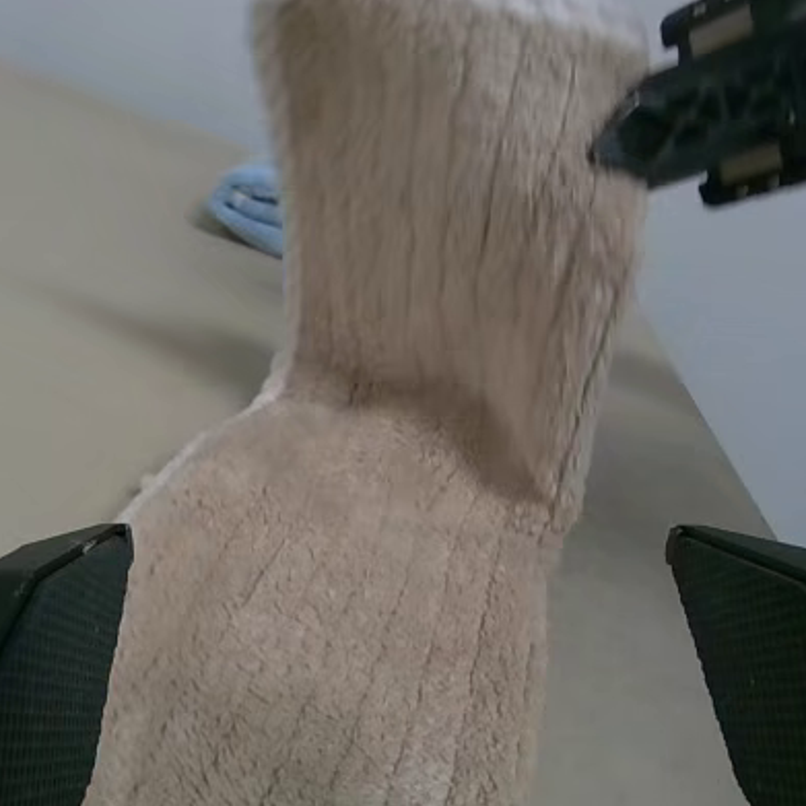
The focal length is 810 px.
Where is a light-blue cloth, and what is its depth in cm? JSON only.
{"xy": [244, 203], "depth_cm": 45.7}
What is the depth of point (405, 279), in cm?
26.1
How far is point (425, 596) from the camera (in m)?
0.206
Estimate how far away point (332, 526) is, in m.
0.220
